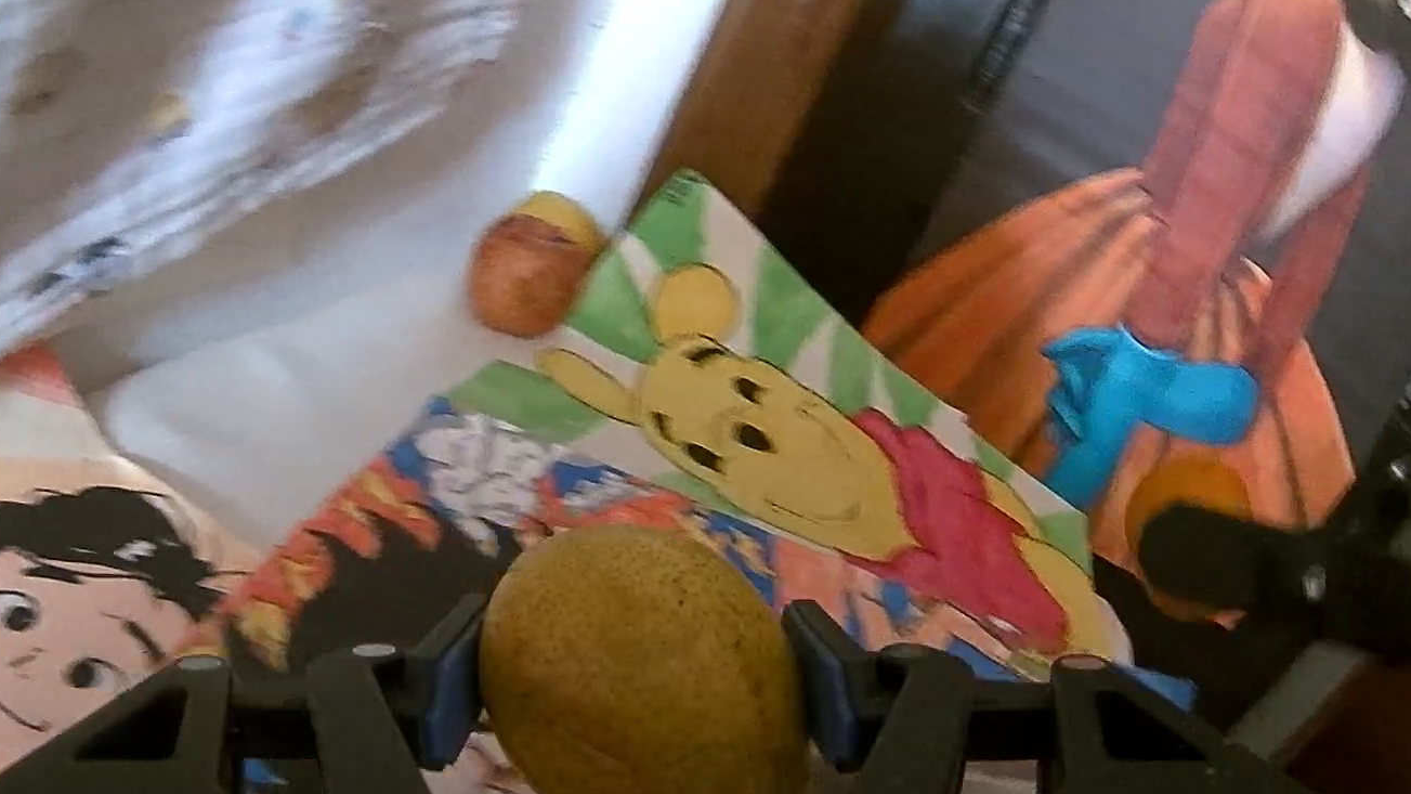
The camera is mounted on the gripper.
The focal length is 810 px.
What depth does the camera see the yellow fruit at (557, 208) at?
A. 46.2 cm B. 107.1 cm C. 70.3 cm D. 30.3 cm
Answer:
A. 46.2 cm
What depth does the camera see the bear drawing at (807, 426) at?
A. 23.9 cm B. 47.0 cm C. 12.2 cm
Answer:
B. 47.0 cm
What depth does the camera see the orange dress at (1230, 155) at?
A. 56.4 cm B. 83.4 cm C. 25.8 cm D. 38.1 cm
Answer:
A. 56.4 cm
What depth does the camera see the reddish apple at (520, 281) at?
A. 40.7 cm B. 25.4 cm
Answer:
A. 40.7 cm
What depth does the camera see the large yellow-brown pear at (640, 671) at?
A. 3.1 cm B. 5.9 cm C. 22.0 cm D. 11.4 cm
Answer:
D. 11.4 cm
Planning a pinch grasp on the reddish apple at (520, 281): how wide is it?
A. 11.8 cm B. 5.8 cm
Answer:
B. 5.8 cm
